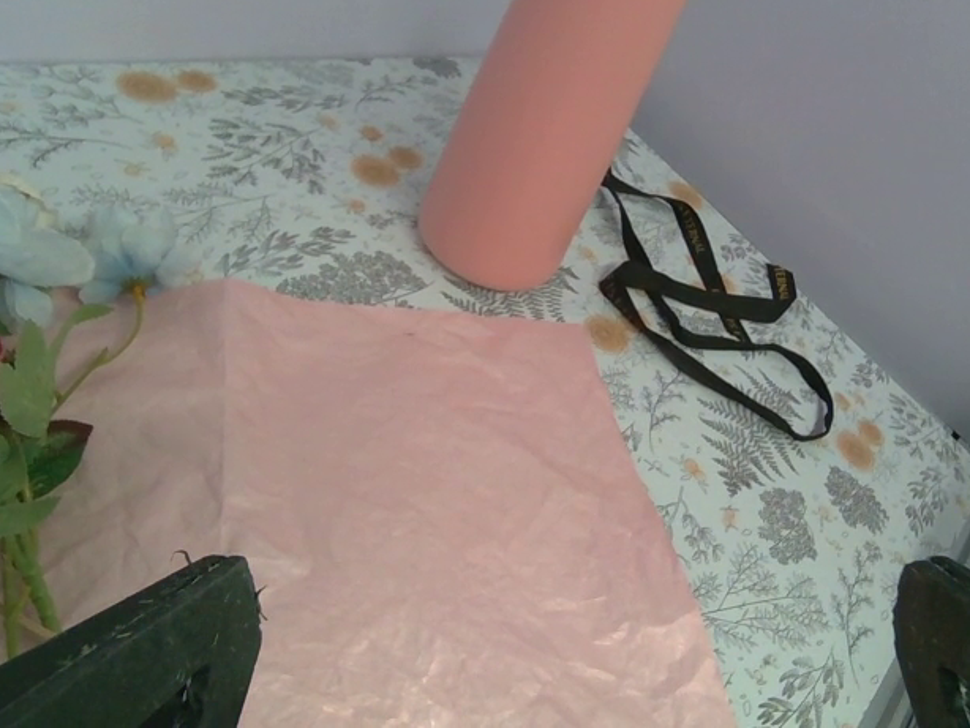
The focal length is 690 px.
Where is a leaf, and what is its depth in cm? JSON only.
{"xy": [16, 515], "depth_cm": 26.6}
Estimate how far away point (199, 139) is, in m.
0.52
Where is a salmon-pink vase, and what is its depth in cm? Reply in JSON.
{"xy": [588, 24], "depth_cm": 39.7}
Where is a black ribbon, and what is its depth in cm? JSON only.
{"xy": [634, 273], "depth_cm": 62.3}
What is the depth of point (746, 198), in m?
0.85
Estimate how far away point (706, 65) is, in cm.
83.0
